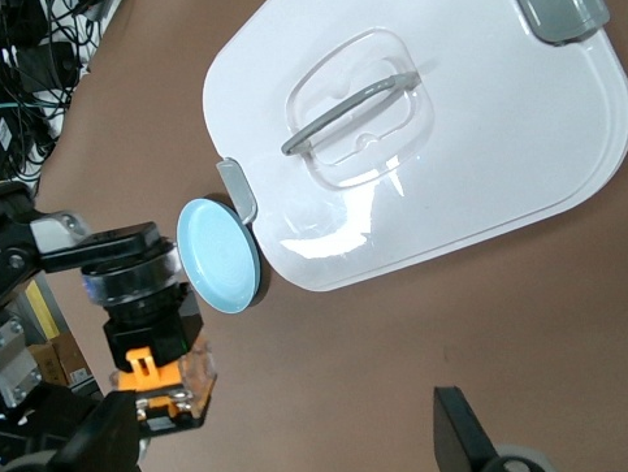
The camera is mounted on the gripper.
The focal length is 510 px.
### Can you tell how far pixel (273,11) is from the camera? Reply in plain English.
The estimated depth of pixel (273,11) from the camera is 39.8 centimeters.

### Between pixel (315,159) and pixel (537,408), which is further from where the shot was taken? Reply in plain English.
Between pixel (537,408) and pixel (315,159), the greater distance from the camera belongs to pixel (537,408).

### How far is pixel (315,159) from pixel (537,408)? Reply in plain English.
Pixel (315,159) and pixel (537,408) are 35.1 centimeters apart.

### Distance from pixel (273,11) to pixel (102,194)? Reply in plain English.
The straight-line distance between pixel (102,194) and pixel (273,11) is 74.0 centimeters.

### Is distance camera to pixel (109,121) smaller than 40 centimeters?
No

